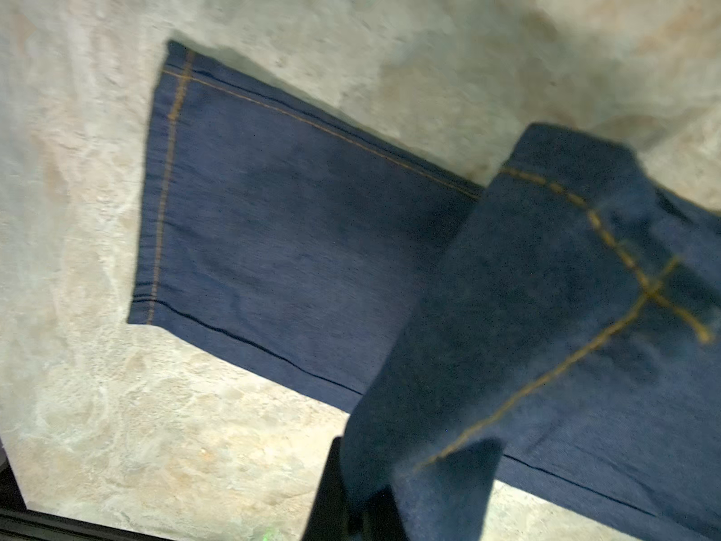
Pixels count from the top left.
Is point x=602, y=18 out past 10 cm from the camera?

yes

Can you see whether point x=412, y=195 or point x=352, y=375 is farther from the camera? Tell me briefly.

Point x=352, y=375, by depth.

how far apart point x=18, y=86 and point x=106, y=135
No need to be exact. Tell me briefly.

approx 5 cm

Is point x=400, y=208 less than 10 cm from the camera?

no

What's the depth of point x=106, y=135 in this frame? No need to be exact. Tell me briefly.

It's 17 cm away.

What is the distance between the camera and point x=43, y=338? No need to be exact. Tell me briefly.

It's roughly 22 cm from the lens.

